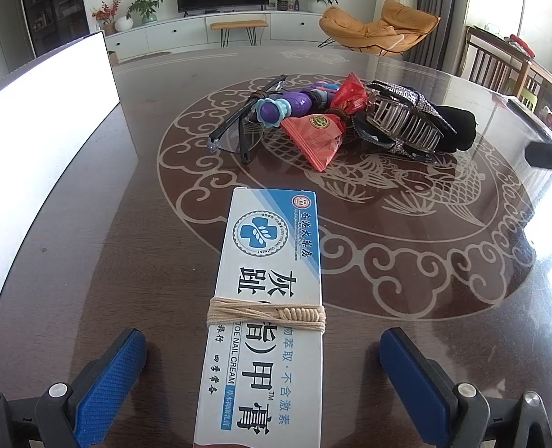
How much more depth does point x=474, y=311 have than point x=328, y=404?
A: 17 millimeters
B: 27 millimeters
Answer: B
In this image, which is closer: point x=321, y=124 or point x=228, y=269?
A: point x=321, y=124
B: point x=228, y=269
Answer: B
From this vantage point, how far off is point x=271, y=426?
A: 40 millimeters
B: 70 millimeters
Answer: B
